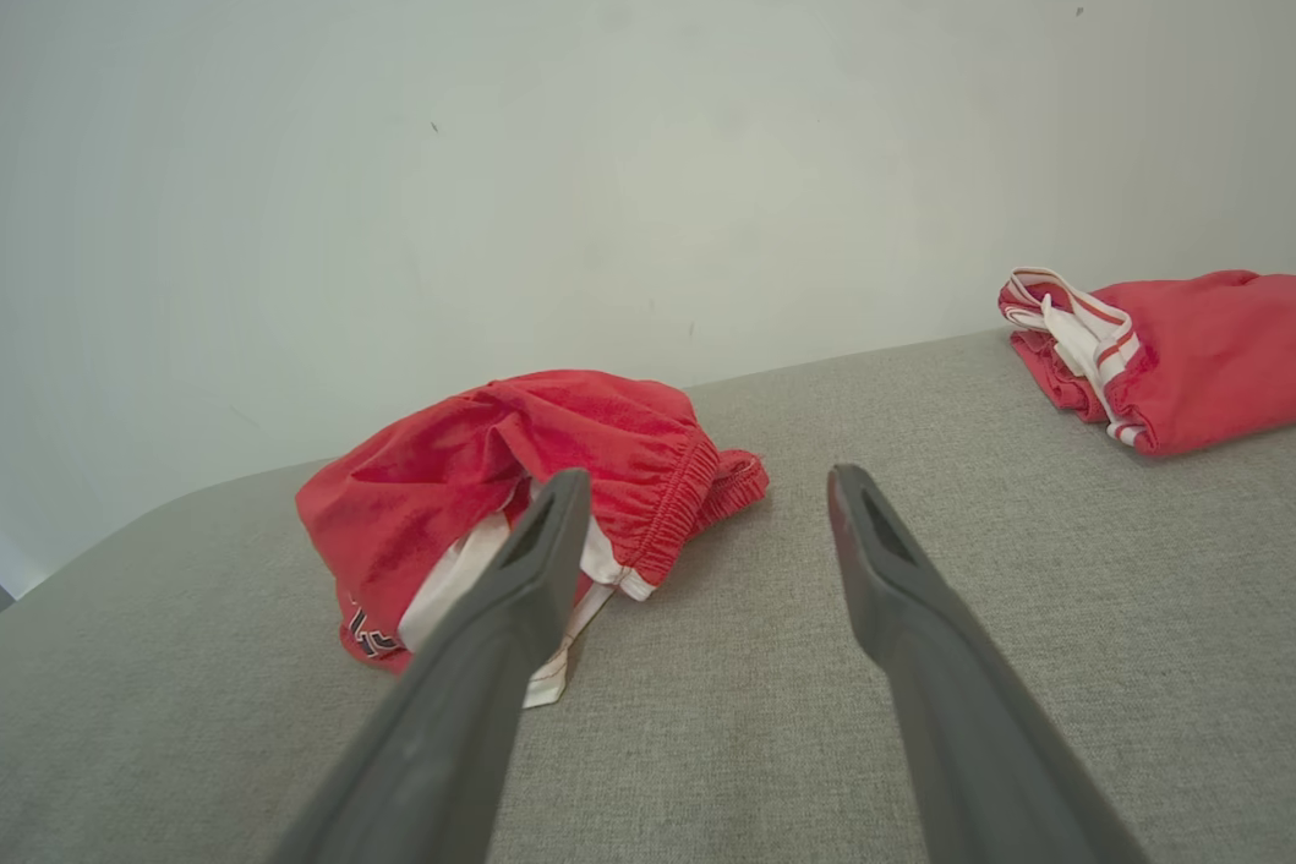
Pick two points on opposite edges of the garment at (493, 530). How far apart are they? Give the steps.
Actual size: about 17.0 cm
Endpoints: (363, 659), (643, 382)
Size in pixels = sqrt((643 - 363)^2 + (659 - 382)^2) = 394 px
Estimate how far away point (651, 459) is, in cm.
23.7
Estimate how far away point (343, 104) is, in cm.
55.1
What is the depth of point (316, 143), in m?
0.57
